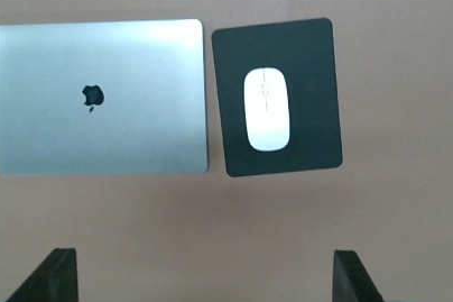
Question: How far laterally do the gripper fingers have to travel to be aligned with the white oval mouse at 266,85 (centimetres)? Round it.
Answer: 5 cm right

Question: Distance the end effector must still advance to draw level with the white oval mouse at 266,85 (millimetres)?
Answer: 434 mm

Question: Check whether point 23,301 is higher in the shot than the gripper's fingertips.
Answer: no

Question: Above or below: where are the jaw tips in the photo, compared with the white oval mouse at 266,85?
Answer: below

